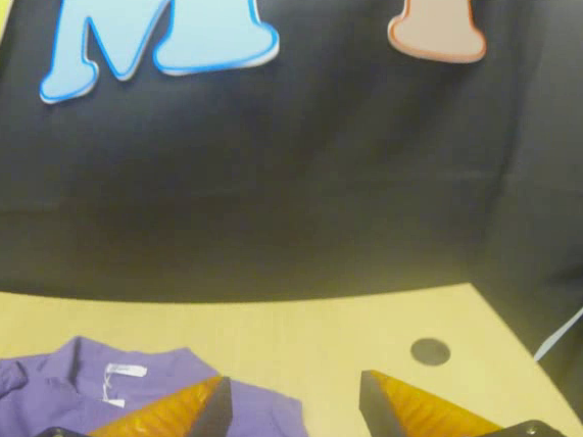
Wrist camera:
Where along the depth axis is the spot at pixel [142, 272], counting from the camera, in inches? -> 17.5
Depth of the spot at pixel [187, 138] from the viewer, in inches? -> 14.8
What is the distance between the camera and the spot at pixel [67, 246], in inches? -> 16.8
Is it the spot at pixel [106, 216] or the spot at pixel [255, 85] that's farther from the camera? -> spot at pixel [106, 216]
If I drew a straight line from the spot at pixel [187, 138] to the spot at pixel [106, 216], how long would it be, in inches? -> 6.6
